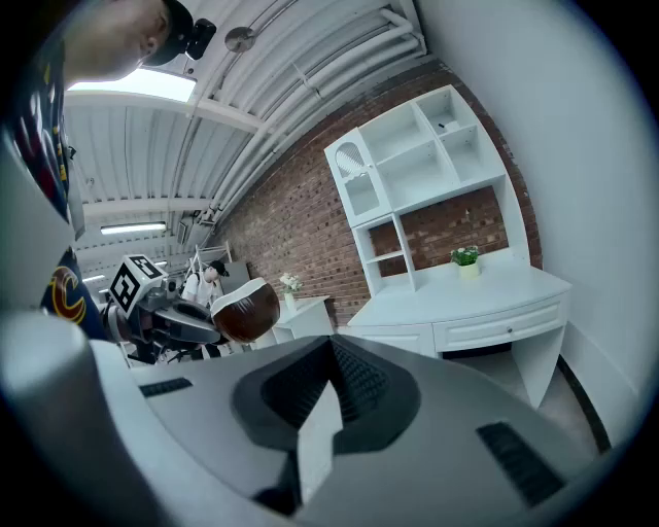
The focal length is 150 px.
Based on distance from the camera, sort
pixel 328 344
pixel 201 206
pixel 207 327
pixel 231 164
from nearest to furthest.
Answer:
pixel 328 344 → pixel 207 327 → pixel 231 164 → pixel 201 206

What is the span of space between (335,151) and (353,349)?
1266mm

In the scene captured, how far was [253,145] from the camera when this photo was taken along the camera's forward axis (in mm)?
1406

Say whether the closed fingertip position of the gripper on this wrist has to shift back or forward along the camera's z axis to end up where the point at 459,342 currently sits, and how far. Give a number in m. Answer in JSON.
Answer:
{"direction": "forward", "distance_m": 0.370}

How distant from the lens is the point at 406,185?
101.6 cm

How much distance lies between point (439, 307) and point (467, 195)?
0.875 metres

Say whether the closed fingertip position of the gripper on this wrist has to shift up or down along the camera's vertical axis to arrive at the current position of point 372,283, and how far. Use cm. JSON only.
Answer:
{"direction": "down", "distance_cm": 11.0}

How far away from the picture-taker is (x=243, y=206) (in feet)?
7.967

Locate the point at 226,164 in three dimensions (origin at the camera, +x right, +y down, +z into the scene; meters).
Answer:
(-1.631, -1.516, 1.958)

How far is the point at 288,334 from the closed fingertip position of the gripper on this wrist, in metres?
1.371

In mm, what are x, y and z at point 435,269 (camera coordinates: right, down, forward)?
(753, 64, 989)

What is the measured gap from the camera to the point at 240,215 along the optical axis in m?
2.526

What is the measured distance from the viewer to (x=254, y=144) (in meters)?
1.394

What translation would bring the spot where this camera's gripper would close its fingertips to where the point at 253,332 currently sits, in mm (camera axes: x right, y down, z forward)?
(-97, 47, 84)

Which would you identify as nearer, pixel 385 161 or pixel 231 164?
pixel 385 161

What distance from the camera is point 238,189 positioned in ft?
6.967

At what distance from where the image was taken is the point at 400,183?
40.79 inches

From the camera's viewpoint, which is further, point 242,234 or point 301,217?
point 242,234

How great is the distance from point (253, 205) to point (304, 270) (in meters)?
1.399

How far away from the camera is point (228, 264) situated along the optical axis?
7.376 feet

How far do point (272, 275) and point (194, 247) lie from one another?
3526 mm

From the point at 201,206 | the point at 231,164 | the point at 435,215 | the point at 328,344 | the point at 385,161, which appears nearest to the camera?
the point at 328,344

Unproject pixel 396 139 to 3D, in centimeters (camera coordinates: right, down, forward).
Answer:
(51.8, -92.9, 96.5)

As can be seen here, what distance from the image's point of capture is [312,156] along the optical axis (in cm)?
152.3

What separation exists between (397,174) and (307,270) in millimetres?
1321

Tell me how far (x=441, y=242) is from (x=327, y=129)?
5.129ft

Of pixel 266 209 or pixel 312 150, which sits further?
pixel 266 209
